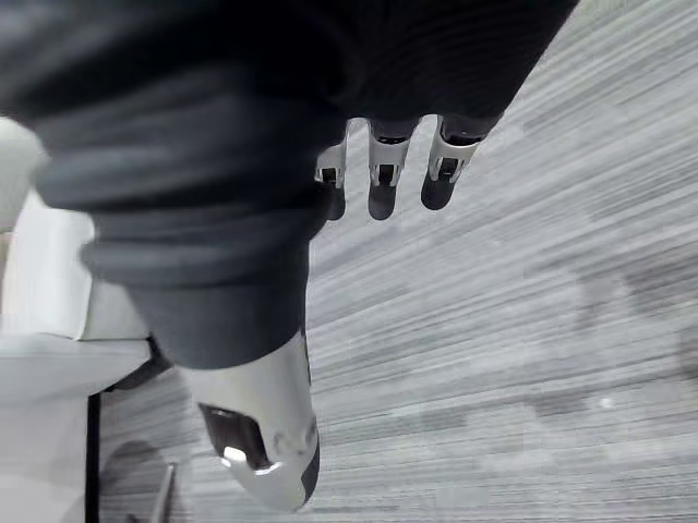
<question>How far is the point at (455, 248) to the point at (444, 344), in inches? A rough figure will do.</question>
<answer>7</answer>
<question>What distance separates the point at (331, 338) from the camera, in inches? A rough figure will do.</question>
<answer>30</answer>
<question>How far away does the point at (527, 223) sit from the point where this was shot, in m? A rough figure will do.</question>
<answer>0.57</answer>
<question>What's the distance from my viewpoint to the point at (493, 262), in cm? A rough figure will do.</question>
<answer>58</answer>
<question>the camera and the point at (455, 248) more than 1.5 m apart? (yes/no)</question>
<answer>no</answer>
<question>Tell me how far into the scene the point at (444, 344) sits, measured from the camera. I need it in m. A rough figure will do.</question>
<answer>0.60</answer>
